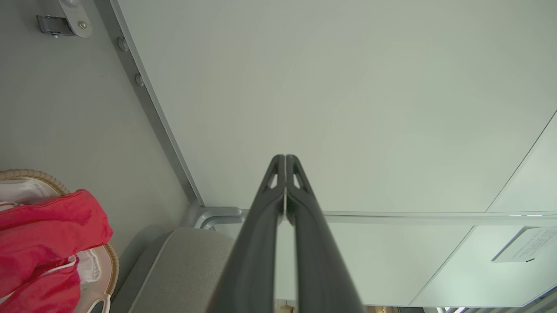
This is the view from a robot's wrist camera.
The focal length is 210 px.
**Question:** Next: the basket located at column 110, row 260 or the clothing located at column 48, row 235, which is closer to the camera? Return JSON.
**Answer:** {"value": "clothing"}

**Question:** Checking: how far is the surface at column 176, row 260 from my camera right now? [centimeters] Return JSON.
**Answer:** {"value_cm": 56.0}

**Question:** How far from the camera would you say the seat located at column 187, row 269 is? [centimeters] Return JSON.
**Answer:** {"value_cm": 53.9}

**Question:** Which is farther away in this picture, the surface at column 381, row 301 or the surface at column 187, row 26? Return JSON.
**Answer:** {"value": "surface at column 381, row 301"}

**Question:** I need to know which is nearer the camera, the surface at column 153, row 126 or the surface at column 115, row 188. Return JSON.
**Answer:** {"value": "surface at column 115, row 188"}

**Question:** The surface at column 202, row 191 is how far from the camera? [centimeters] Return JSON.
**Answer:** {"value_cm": 87.5}

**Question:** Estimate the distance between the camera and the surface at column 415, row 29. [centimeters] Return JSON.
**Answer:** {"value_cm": 46.5}

